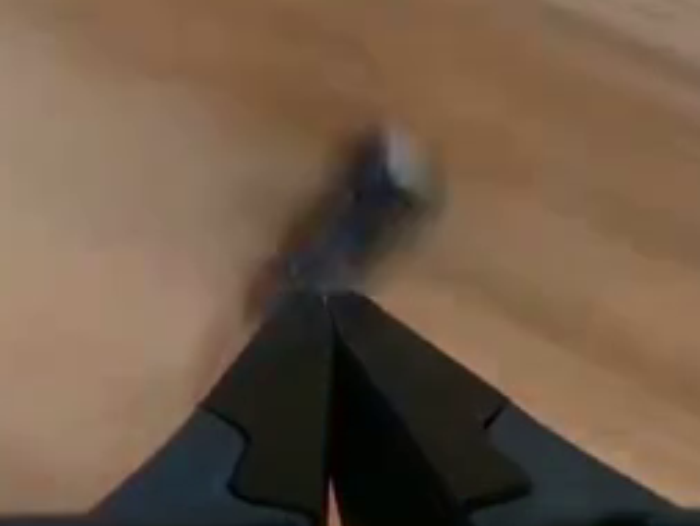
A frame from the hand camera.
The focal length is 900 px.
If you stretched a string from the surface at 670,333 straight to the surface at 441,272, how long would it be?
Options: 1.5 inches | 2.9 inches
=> 1.5 inches
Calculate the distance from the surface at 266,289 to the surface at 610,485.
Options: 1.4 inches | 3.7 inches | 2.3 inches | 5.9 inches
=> 3.7 inches
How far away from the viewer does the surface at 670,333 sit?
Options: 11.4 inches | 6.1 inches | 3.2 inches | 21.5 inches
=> 6.1 inches
